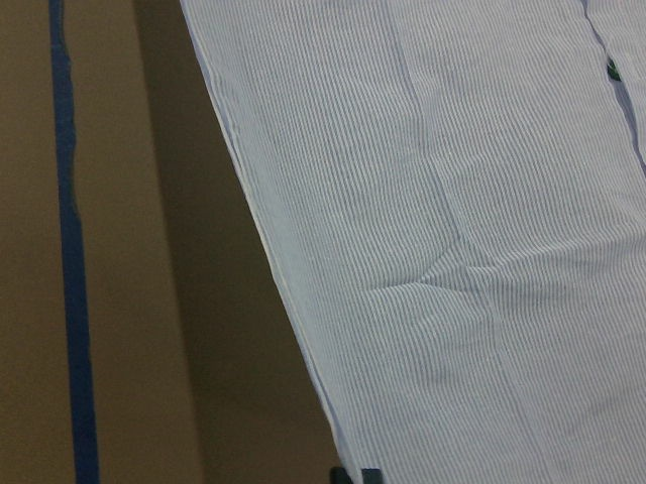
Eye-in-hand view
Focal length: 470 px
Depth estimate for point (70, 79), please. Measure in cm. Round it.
~25 cm

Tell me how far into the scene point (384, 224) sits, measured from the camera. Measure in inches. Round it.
~10 in

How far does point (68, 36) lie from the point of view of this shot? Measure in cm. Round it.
~25 cm

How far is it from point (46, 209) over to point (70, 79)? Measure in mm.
~73 mm

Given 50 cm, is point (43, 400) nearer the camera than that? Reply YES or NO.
YES

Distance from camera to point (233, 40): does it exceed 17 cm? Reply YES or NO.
YES

